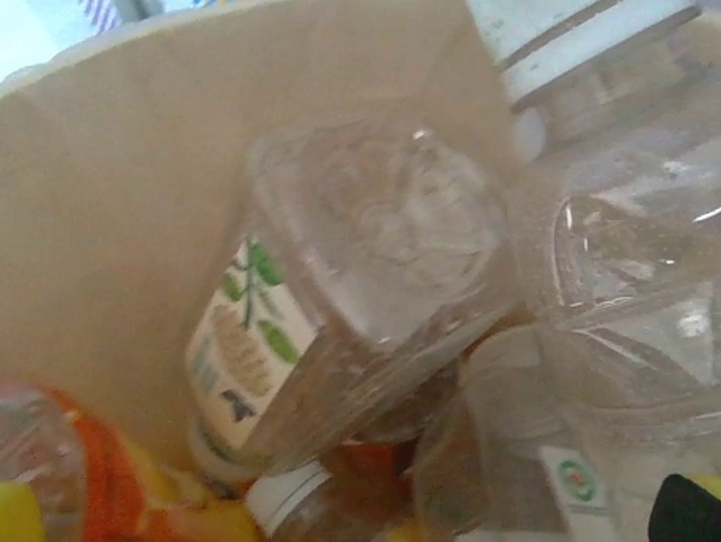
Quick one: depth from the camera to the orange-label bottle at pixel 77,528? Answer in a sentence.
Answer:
The orange-label bottle at pixel 77,528 sits 11.8 centimeters from the camera.
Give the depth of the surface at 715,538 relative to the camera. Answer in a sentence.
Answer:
The surface at 715,538 has a depth from the camera of 8.0 centimeters.
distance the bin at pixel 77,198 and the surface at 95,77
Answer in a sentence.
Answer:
In the real scene, the bin at pixel 77,198 and the surface at 95,77 are separated by 2.9 centimeters, point to point.
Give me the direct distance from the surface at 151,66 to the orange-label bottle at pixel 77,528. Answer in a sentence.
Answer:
The distance from the surface at 151,66 to the orange-label bottle at pixel 77,528 is 9.5 centimeters.
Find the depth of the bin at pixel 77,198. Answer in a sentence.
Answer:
The distance from the camera to the bin at pixel 77,198 is 13.8 centimeters.
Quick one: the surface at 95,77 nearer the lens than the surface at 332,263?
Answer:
Yes.
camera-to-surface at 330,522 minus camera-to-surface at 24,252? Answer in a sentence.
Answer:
Relative to the surface at 24,252, the surface at 330,522 is further back by 6.6 centimeters.
